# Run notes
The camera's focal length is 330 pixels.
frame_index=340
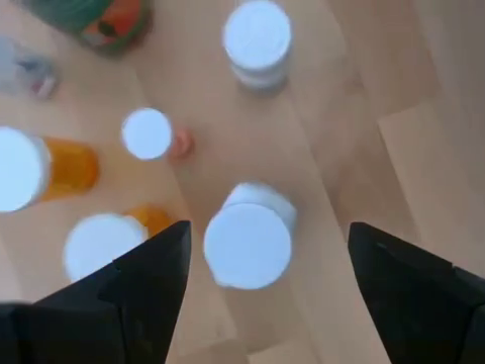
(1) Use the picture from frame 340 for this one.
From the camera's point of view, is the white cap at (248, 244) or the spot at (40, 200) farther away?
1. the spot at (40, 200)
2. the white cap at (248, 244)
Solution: 1
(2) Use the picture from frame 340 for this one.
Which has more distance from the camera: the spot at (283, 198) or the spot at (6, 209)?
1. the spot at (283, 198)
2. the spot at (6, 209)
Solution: 1
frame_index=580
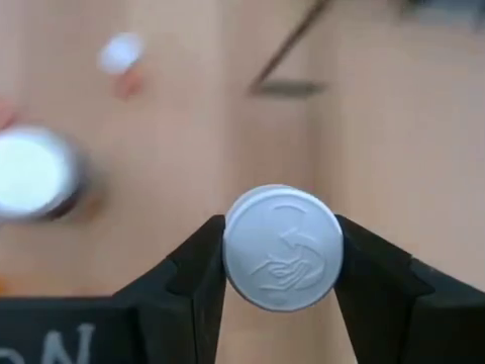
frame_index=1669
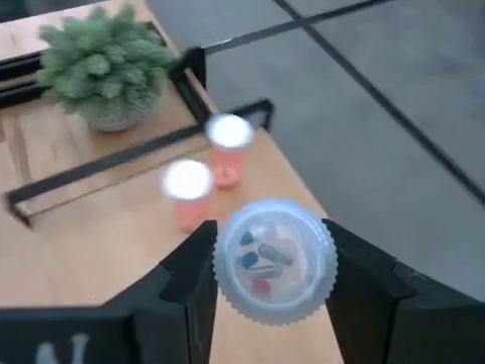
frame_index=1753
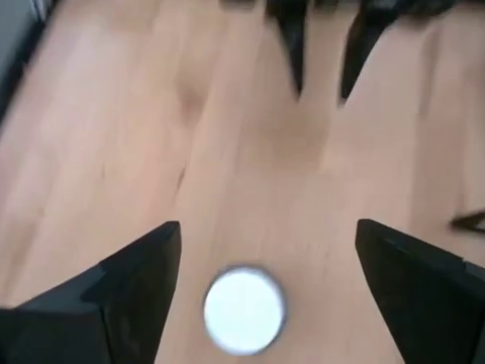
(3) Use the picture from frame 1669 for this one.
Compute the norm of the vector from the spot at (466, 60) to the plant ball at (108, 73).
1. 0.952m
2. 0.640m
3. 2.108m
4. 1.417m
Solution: 3
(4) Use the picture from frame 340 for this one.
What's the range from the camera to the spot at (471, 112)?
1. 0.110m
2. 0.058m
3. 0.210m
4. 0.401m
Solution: 3
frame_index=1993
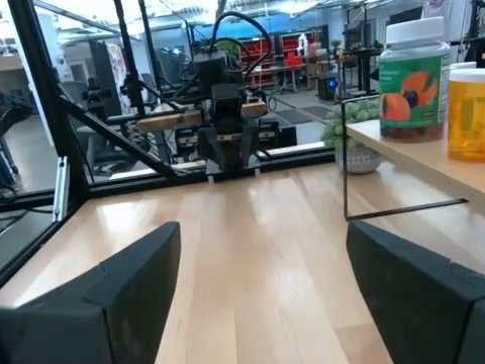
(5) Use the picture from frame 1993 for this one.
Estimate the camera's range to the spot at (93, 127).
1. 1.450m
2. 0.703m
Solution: 2
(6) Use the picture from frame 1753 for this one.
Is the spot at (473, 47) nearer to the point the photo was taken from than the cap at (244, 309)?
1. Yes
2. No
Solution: 2
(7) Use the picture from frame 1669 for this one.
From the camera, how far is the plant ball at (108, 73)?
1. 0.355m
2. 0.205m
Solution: 1
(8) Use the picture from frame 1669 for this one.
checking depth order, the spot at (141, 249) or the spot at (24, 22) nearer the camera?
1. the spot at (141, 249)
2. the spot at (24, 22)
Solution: 1
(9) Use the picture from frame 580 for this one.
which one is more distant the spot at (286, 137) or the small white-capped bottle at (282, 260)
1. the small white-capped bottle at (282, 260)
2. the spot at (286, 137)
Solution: 2
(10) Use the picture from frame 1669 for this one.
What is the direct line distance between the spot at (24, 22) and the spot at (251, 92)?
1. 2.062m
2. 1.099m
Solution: 2
